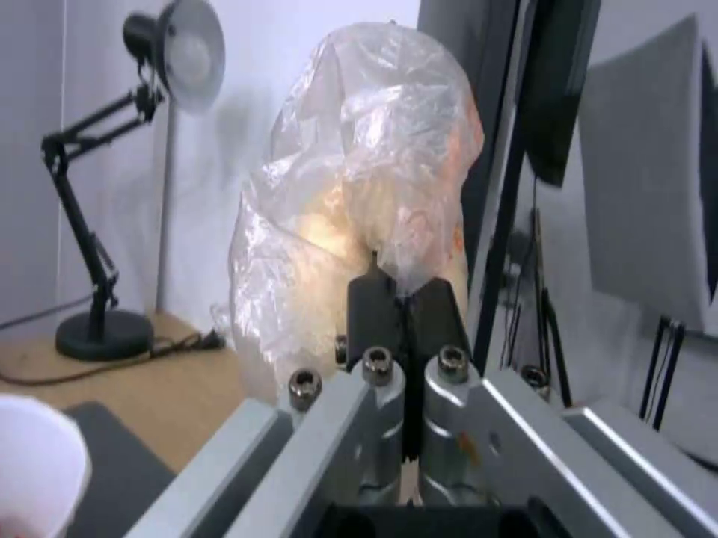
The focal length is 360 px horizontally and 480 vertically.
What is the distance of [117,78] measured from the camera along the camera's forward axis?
805 millimetres

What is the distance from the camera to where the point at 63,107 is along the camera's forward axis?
89.6cm

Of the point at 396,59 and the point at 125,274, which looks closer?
the point at 396,59

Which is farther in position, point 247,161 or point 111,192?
point 111,192

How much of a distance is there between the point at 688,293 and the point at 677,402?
143.1 centimetres

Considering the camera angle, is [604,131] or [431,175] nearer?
[431,175]

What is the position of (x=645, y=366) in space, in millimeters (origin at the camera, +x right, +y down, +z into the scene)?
(1779, 459, 2254)

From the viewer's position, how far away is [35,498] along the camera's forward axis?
30.2 cm

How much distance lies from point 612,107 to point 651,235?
1.210ft

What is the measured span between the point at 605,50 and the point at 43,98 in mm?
2903

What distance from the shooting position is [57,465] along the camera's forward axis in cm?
30.0

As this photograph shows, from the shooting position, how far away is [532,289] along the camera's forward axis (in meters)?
2.373

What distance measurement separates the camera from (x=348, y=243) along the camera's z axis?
0.129 meters

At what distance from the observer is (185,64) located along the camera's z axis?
1.769ft

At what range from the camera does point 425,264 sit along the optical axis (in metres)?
0.123

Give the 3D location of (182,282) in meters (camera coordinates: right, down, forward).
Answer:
(-0.394, 0.022, 0.808)

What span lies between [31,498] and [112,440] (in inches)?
6.10

